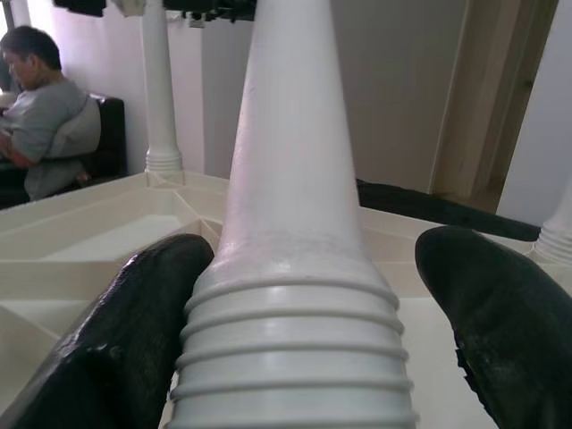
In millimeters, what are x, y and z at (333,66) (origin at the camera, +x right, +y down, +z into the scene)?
(15, -46, 113)

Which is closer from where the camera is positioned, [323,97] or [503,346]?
[503,346]

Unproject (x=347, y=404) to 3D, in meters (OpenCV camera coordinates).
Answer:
(0.009, 0.029, 0.054)

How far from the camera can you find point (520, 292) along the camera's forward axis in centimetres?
6.6

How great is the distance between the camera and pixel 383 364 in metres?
0.058

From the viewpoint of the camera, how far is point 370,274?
64mm

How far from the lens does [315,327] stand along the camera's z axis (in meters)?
0.057

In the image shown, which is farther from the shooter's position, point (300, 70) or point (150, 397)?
point (300, 70)

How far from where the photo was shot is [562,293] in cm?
6.7

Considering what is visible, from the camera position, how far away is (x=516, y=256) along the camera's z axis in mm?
74

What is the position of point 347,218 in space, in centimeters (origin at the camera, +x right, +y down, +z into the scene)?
(1.3, 0.1, 7.6)

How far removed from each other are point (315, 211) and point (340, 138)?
0.089ft

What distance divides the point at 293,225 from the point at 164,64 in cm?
50.8

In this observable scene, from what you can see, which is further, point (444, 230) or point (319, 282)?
point (444, 230)

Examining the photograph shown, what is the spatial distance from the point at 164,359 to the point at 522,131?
1.631 ft

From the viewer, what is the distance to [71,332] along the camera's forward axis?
0.060m

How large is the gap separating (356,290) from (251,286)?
0.018 metres

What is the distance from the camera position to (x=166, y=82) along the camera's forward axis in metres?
0.509

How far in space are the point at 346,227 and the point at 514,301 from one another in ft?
0.110

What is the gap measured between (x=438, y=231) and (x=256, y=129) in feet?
0.176

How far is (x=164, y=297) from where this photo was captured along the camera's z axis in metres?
0.069
